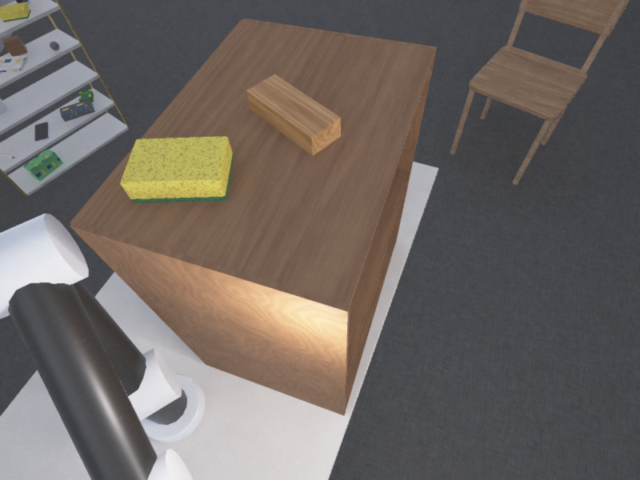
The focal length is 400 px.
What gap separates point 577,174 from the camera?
86.05 inches

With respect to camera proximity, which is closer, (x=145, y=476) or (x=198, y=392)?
(x=145, y=476)

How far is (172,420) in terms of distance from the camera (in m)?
0.725

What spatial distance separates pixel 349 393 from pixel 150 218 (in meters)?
0.540

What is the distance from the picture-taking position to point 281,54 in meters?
0.569

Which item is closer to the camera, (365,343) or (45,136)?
(365,343)

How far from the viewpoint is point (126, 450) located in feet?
1.528

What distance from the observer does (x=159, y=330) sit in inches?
34.54

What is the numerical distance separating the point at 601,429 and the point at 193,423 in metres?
1.544

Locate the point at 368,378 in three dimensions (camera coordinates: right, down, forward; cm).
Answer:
(19.9, 56.8, 164.0)

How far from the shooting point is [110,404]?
47.0 centimetres

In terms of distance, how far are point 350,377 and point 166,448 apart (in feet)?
1.212

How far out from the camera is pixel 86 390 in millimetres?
459

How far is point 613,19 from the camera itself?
172.1 cm

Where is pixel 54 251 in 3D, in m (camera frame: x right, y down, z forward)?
(-0.305, 0.013, 0.457)

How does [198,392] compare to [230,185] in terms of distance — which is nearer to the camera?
[230,185]

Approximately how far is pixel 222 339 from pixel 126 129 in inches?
94.36

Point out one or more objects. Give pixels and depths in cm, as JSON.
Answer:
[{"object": "block", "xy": [294, 114], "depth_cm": 45.4}, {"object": "sponge", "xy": [178, 170], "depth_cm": 40.7}]
